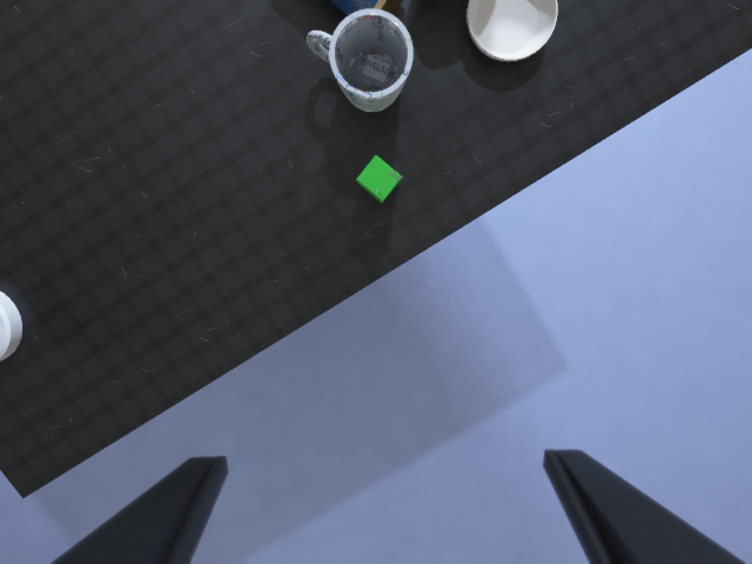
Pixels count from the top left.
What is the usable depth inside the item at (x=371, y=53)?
0.084 m
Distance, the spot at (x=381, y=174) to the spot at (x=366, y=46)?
0.136 m
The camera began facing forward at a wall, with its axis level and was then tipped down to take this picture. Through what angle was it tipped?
82 degrees
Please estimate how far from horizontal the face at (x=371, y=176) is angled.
0 degrees
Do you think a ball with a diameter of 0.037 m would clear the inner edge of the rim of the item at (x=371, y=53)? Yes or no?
Yes
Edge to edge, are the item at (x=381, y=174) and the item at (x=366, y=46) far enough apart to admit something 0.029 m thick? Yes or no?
Yes
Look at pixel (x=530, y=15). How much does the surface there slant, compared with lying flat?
0 degrees
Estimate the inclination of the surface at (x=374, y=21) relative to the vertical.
2 degrees
